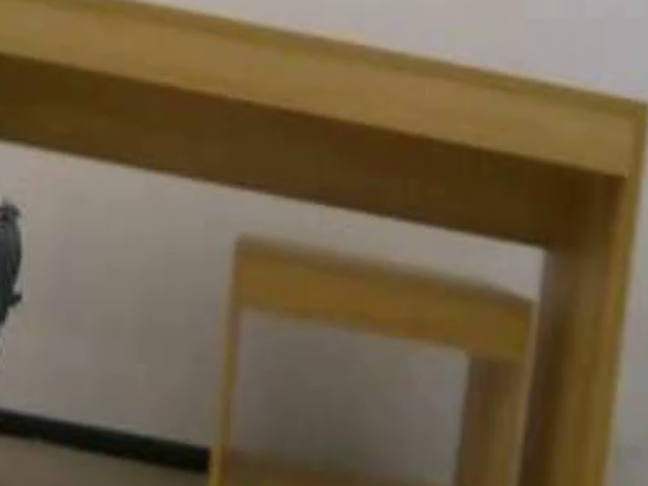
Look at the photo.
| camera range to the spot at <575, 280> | 1.57 meters |
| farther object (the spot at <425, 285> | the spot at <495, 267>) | the spot at <495, 267> |
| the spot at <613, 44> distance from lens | 2.04 meters |
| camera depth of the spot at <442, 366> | 2.05 meters |
